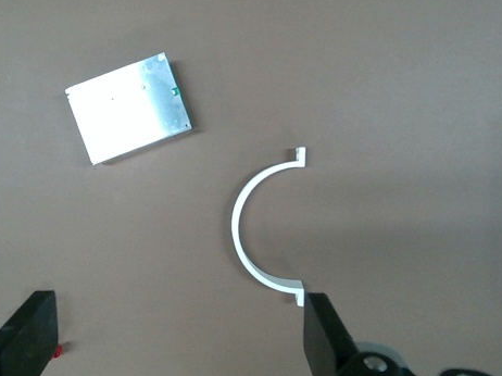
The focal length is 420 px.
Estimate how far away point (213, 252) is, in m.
0.550
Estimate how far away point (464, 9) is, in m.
0.542
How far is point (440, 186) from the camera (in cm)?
54.5
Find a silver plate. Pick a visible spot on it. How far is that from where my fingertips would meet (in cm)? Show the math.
Where the fingertips would meet: pixel (180, 316), depth ≈ 16.4 cm
Silver plate: pixel (127, 109), depth ≈ 51.2 cm
Ahead = object depth - fingertip depth = 51.2 - 16.4 = 34.8 cm
Right of the fingertips ≈ -8.6 cm
Down from the fingertips ≈ -12.0 cm
Straight-line distance = √(ahead² + right² + down²) = √(34.8² + (-8.6)² + (-12.0)²) = 37.8 cm
